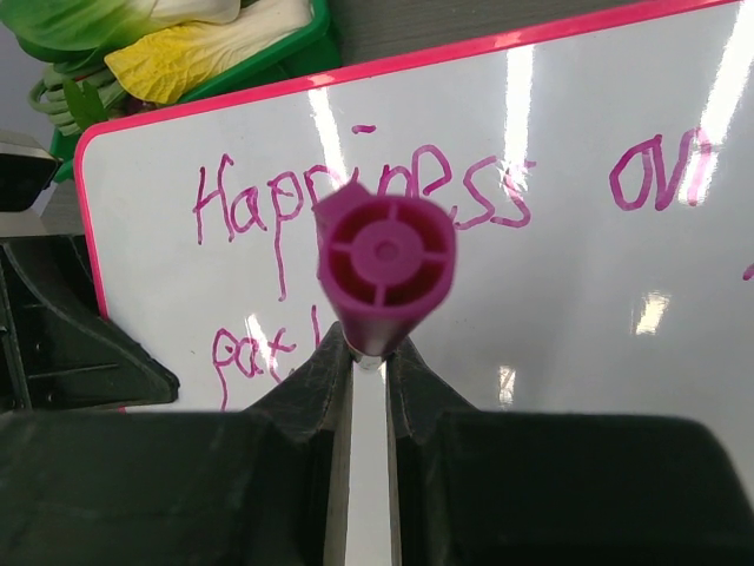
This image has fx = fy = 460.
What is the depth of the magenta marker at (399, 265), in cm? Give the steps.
Physical size ≈ 1.6 cm
Edges: (317, 270), (454, 262)
Apparent size = √((454 − 317)² + (270 − 262)²) = 137 px
Distance = focal length × physical size ÷ apparent size = 460 × 1.6 ÷ 137 = 5.4 cm
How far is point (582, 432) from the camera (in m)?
0.034
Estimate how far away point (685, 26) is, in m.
0.133
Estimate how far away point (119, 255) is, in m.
0.260
